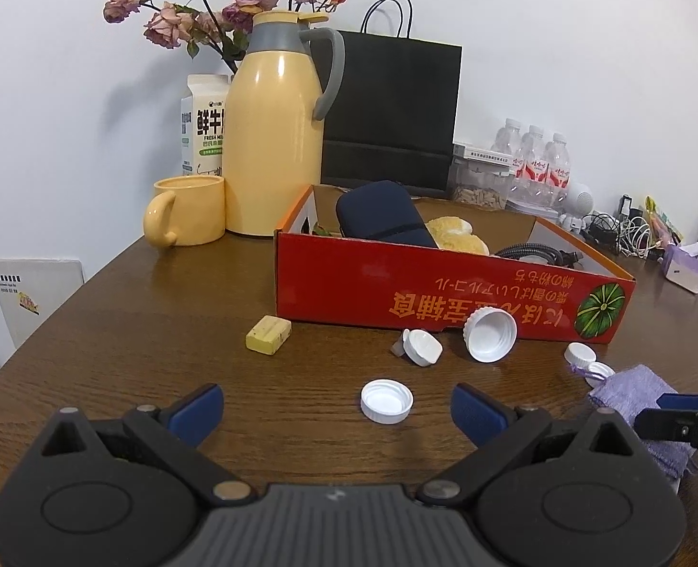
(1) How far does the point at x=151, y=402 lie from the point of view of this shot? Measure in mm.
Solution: approx. 182 mm
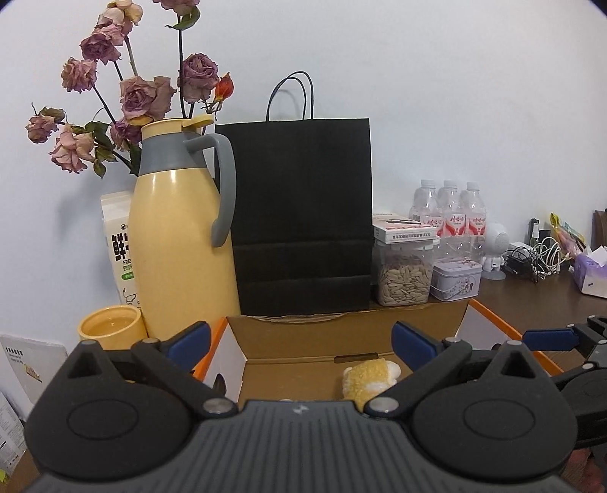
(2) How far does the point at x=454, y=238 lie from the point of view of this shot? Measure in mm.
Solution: approx. 552 mm
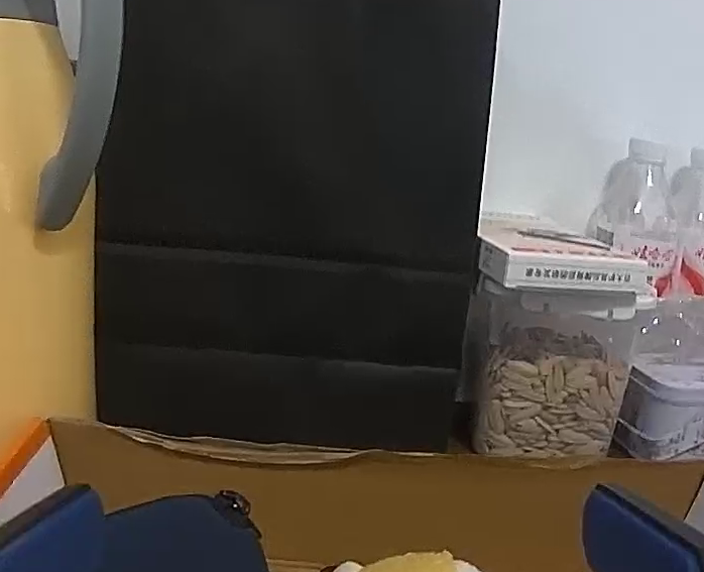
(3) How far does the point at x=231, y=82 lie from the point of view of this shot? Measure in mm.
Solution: approx. 441 mm
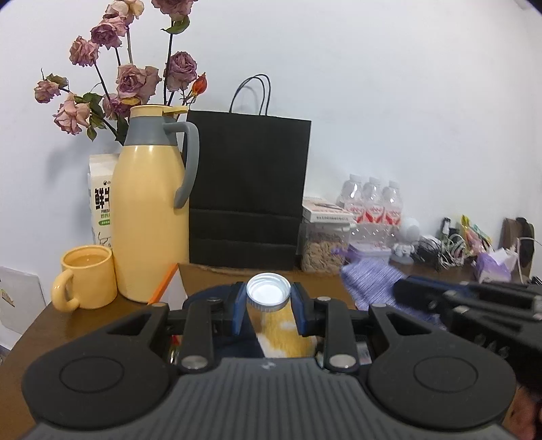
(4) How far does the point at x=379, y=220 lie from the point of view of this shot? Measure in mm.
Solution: approx. 633 mm
